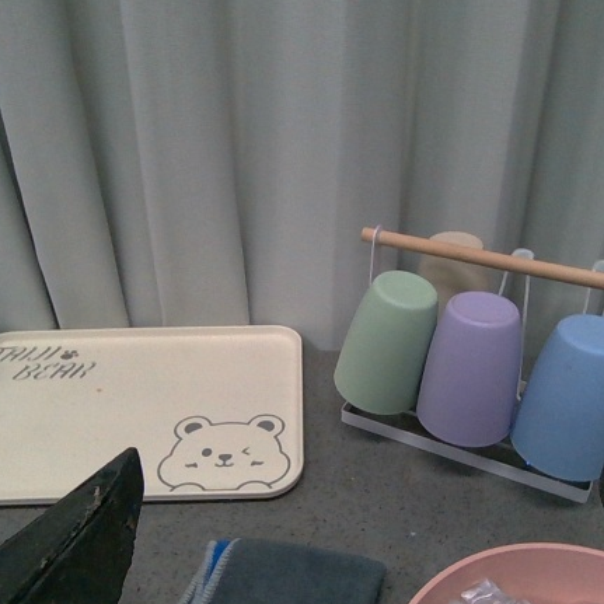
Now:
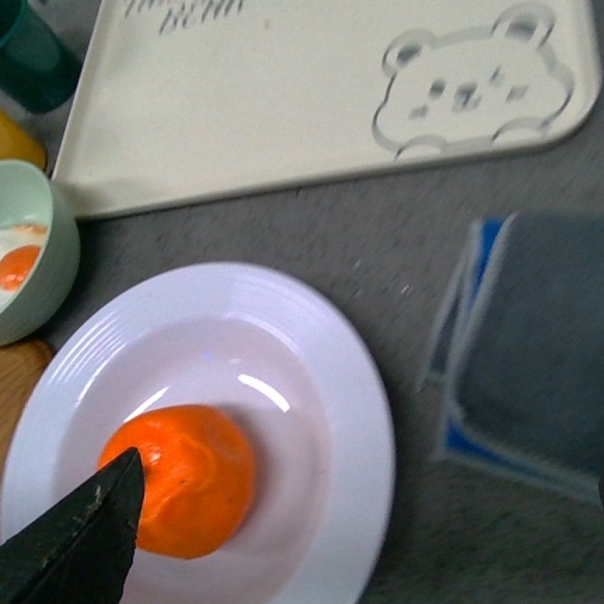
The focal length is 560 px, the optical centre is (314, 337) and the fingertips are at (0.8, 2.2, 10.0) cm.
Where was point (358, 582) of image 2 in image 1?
out of view
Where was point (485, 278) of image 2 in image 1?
[211, 581]
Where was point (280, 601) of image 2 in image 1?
out of view
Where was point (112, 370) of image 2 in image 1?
out of view
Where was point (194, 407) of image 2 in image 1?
out of view
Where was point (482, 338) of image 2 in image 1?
out of view
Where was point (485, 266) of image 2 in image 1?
[212, 572]
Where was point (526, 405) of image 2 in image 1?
out of view
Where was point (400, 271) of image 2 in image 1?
[153, 575]
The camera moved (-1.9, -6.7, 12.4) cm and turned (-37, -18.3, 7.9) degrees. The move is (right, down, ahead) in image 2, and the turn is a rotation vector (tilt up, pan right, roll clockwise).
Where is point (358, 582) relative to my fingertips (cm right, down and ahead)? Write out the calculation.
Match in image 1: out of view, so can't triangulate
Depth by eye ≈ 22.9 cm
Right of the camera = (x - centre x) * depth / focal length = (358 - 314) * 22.9 / 560 = 1.8 cm
Down from the camera = (y - centre y) * depth / focal length = (582 - 337) * 22.9 / 560 = 10.0 cm
Offset = (right, down, depth) - fingertips = (1.8, 10.0, 22.9) - (0.8, 2.2, 10.0) = (1.0, 7.8, 12.9) cm
Between the fingers? no
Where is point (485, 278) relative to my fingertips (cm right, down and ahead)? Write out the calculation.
Match in image 1: (211, 581)
Lens distortion: small
Corrected for the turn = (211, 581) rotated by (37, 18.3, -7.9) degrees = (406, 199)
Parallax in x = 406 - 485 = -79 px
Pixels from centre = 406 - 314 = 92 px
Depth = (focal length * move right - pixels from centre * move ahead) / parallax = (560 * (-1.9) - 92 * 12.4) / (-79) = (-1064 - 1140.8) / (-79) = -2204.8 / (-79) = 27.9 cm
Right of the camera = (x - centre x) * depth / focal length = (485 - 314) * 27.9 / 560 = 8.5 cm
Down from the camera = (y - centre y) * depth / focal length = (278 - 337) * 27.9 / 560 = -2.9 cm
Offset = (right, down, depth) - fingertips = (8.5, -2.9, 27.9) - (0.8, 2.2, 10.0) = (7.7, -5.1, 17.9) cm
Between the fingers? no
